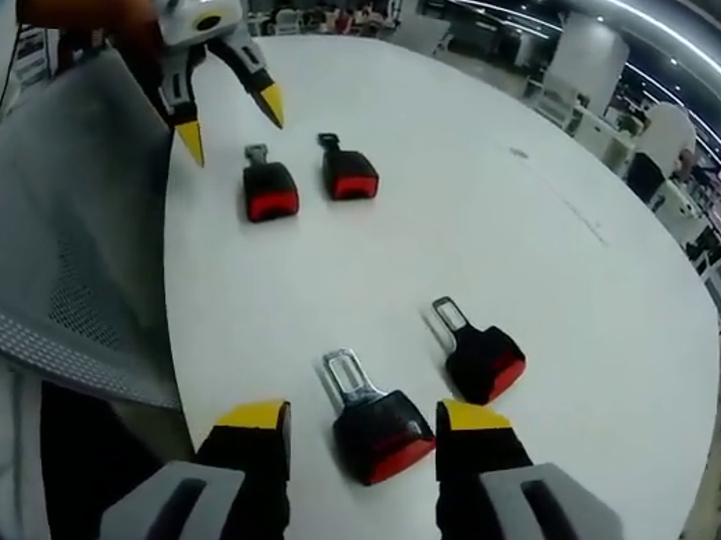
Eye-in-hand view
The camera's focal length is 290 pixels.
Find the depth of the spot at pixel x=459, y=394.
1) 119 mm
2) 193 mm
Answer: 2) 193 mm
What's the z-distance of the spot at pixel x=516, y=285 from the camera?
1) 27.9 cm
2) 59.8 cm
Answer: 1) 27.9 cm
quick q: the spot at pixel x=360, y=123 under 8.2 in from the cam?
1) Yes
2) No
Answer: 2) No
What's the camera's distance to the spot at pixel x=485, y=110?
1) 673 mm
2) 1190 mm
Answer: 1) 673 mm
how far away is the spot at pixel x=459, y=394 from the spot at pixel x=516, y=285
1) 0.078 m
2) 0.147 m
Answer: 2) 0.147 m
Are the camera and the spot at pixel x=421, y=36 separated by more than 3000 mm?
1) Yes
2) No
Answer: 2) No
